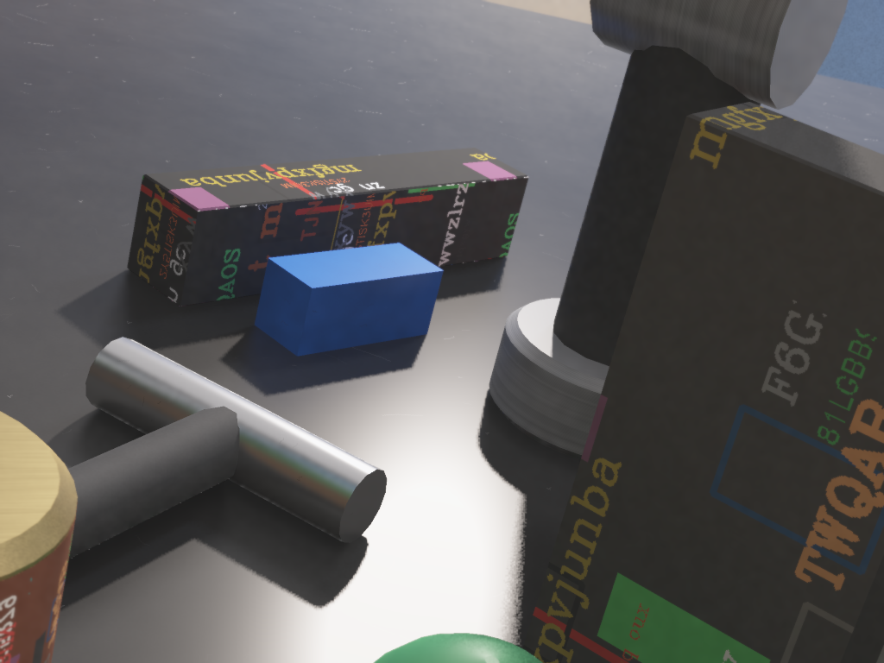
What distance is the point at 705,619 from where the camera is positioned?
17.49 inches

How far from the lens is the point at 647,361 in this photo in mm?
439

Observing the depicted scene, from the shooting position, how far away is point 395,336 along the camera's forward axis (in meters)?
0.693

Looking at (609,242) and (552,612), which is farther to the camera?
(609,242)

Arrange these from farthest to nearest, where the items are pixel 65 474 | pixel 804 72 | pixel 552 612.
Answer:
pixel 804 72 → pixel 552 612 → pixel 65 474

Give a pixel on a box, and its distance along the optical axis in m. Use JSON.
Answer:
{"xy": [315, 211], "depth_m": 0.704}

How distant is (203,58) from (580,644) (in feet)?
2.058

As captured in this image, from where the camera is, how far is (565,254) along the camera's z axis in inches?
33.11

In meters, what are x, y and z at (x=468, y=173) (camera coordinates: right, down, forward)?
(0.013, -0.075, 0.779)

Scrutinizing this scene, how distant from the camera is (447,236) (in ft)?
2.545

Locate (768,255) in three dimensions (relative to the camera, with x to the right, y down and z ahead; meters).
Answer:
(0.083, -0.019, 0.412)

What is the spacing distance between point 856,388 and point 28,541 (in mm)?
209

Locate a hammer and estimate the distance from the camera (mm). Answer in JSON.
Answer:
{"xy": [207, 453], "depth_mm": 527}

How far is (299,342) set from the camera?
0.654 metres

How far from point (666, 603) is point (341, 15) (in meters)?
0.814

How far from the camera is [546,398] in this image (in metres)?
0.627

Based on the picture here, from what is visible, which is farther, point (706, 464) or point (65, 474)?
point (706, 464)

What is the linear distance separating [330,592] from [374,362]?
0.174 metres

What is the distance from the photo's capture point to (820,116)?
126.4 centimetres
